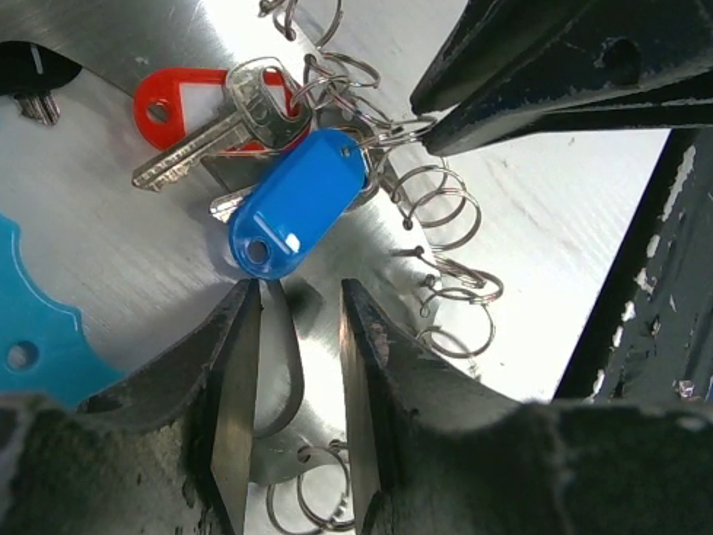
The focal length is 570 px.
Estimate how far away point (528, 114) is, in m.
0.119
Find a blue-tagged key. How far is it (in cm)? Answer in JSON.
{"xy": [302, 197], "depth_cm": 14.8}
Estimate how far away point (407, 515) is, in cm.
6.1
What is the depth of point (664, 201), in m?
0.243
